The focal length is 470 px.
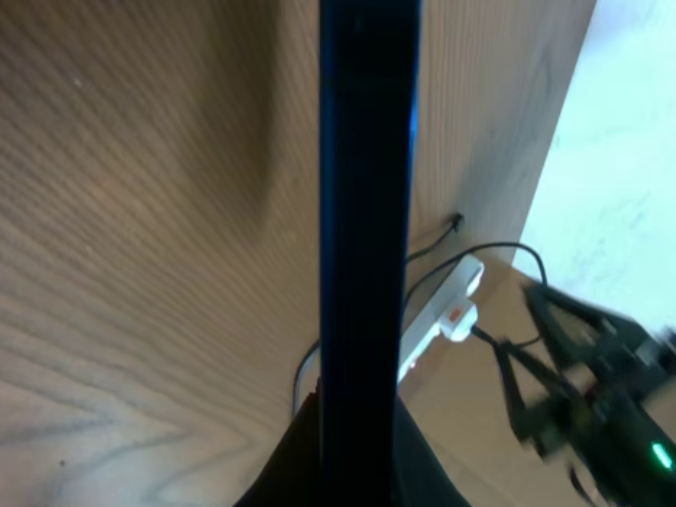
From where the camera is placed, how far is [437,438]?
94.7 cm

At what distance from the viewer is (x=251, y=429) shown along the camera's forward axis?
14.96 inches

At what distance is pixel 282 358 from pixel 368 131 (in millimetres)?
320

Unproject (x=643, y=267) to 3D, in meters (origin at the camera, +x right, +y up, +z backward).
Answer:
(0.501, -0.022, -0.746)

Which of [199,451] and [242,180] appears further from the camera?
[199,451]

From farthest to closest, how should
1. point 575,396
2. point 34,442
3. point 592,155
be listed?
1. point 592,155
2. point 575,396
3. point 34,442

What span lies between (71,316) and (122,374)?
0.171ft

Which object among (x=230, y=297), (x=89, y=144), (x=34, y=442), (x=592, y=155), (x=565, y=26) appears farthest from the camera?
(x=592, y=155)

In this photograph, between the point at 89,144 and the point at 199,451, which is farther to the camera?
the point at 199,451

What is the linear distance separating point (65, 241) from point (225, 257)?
80mm

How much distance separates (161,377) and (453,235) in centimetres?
37.4

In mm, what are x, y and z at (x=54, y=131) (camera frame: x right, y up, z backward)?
(-81, 35, -137)

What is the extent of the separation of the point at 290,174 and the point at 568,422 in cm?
25.9

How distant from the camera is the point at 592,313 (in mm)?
329

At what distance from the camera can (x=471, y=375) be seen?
982mm

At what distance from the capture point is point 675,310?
30.61 inches

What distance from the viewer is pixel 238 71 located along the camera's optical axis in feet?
0.573

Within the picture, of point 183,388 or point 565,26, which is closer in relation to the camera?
point 183,388

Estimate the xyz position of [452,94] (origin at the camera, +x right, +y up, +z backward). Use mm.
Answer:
(80, 111, -324)

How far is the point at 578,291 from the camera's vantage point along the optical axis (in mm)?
945

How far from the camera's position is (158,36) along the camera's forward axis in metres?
0.144

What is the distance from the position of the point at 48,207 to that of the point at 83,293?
4.1cm

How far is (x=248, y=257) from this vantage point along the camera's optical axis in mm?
245
